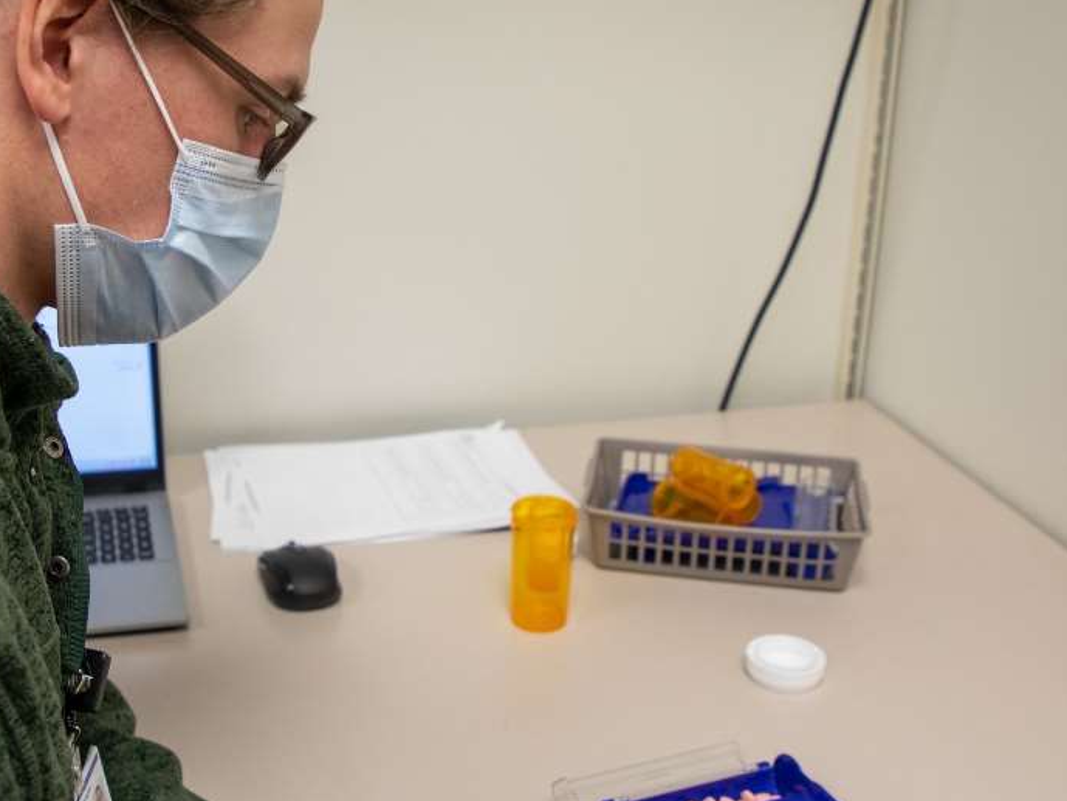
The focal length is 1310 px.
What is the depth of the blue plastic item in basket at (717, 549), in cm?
126.4
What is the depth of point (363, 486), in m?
1.408
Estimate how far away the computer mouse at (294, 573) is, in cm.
118.1
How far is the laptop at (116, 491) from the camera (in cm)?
130.7
